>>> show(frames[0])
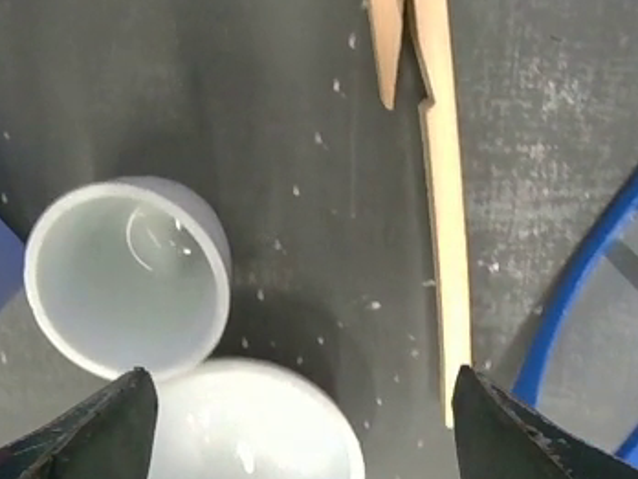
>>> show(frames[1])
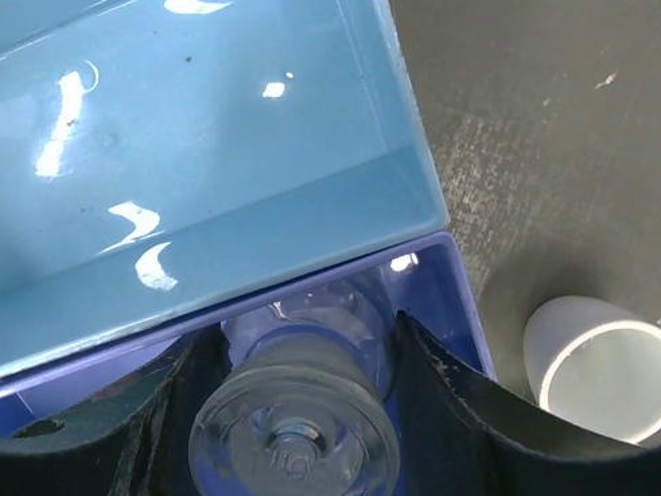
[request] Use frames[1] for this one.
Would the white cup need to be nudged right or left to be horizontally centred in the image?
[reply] left
